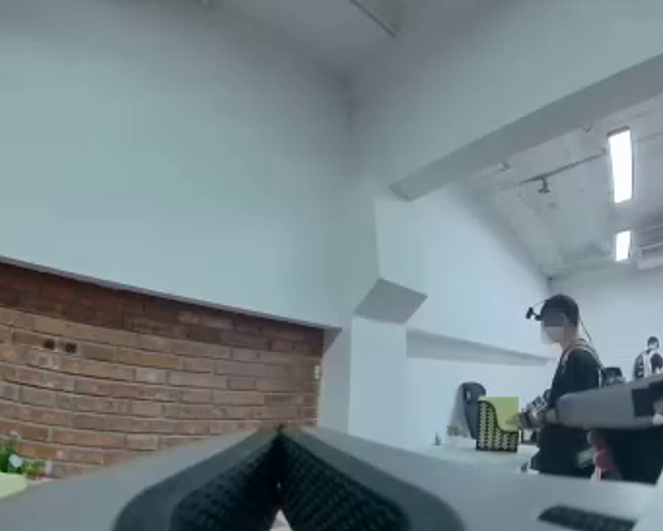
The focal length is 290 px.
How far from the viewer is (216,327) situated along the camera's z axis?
1069mm

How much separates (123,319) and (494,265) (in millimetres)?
3326

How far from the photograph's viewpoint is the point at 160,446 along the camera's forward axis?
2.631 feet

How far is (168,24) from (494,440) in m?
2.82

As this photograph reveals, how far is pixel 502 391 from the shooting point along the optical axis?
118.92 inches

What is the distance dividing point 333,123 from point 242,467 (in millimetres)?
1865

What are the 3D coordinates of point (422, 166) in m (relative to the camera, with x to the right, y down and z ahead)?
(0.434, -0.463, 1.364)

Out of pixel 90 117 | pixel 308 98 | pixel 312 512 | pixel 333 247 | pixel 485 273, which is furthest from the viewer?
pixel 485 273

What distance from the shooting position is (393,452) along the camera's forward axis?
0.08 meters

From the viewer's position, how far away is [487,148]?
1220 millimetres

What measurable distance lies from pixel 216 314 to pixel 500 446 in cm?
174.2

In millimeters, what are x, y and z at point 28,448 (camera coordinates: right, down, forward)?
(-904, 563, 503)

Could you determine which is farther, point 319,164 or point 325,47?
point 325,47

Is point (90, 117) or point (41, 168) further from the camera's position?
point (90, 117)

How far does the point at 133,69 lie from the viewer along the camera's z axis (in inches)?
35.80

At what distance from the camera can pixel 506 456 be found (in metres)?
1.38

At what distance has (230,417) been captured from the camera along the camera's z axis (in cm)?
101.1
